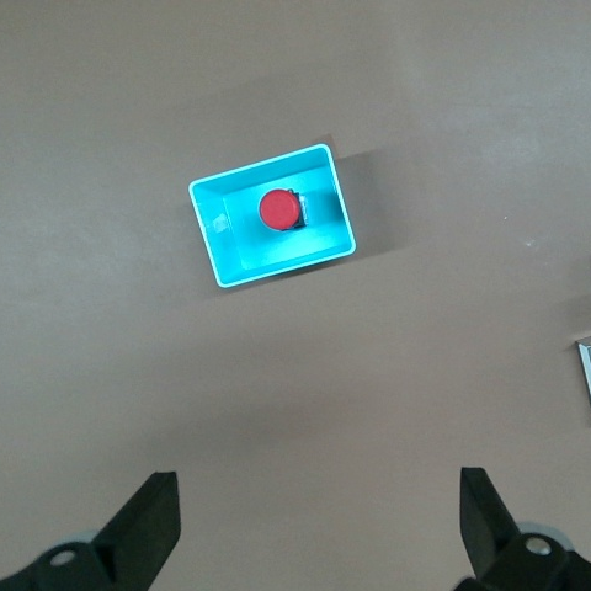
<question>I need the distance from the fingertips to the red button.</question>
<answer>0.329 metres</answer>
